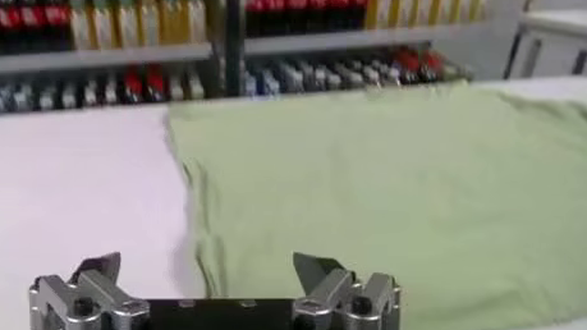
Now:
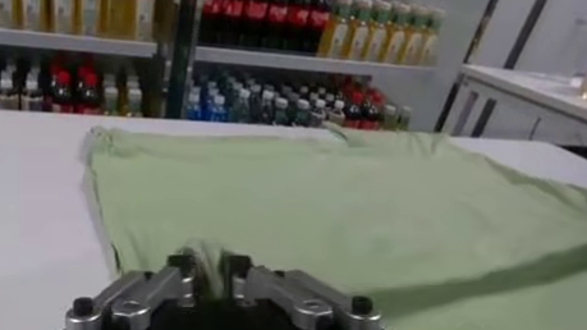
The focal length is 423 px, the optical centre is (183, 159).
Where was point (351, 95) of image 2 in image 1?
[406, 62]
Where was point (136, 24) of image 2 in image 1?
[191, 31]
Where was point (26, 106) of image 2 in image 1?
hidden
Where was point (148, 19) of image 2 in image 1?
[201, 25]
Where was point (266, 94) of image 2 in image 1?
[319, 73]
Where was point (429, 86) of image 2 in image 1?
[490, 41]
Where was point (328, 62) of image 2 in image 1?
[376, 35]
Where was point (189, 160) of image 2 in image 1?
[227, 126]
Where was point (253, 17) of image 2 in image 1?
[296, 6]
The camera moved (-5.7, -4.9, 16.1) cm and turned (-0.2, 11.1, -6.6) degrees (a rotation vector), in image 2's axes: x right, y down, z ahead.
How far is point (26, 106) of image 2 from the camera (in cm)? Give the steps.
Same point in image 1: hidden, so can't triangulate
Depth by eye ≈ 118.5 cm
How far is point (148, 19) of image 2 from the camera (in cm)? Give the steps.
Same point in image 1: (201, 25)
Lens distortion: small
With the camera's turn undone = (201, 25) rotated by (0.2, -11.1, 6.6) degrees = (134, 21)
Disparity in x = 134 − 148 = -14 px
Pixels from centre = 134 − 183 = -49 px
Depth = (focal length × move right − pixels from centre × move ahead) ÷ disparity = (423 × (-5.7) − (-49) × 16.1) ÷ (-14) = (-2411.1 − (-788.9)) ÷ (-14) = -1622.2 ÷ (-14) = 115.9 cm
